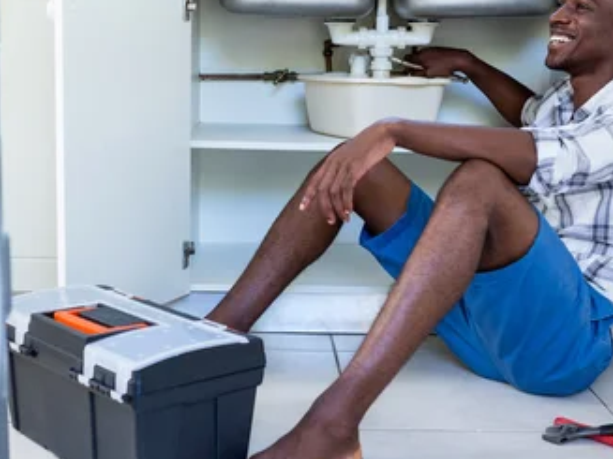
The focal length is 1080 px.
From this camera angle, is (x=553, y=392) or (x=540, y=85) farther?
(x=540, y=85)

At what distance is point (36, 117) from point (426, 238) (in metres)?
1.02

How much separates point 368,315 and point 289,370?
33 cm

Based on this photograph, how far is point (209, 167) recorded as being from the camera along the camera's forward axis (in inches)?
111

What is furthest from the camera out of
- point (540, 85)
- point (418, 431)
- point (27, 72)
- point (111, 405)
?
point (540, 85)

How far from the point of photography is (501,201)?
5.72 feet

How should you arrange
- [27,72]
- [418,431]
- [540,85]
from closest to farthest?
[418,431]
[27,72]
[540,85]

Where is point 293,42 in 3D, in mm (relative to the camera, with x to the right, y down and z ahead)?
(-34, -487, 2811)

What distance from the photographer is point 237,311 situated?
201 centimetres

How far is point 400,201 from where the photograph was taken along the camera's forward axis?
1.95 m

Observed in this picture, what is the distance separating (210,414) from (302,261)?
0.55 meters

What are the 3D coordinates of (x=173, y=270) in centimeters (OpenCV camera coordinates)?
(-29, 9, 234)

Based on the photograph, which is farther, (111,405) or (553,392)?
(553,392)

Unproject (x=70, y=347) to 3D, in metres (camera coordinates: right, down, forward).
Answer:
(-0.34, 0.17, 1.54)

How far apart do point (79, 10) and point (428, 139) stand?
689 millimetres

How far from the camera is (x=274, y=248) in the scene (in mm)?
2025

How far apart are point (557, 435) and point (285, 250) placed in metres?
0.58

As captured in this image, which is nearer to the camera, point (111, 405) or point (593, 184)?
point (111, 405)

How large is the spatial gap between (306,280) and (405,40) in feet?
1.93

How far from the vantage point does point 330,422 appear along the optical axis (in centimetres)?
162

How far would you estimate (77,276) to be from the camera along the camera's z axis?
2037 millimetres

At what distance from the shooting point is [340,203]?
1700 mm

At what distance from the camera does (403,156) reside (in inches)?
110
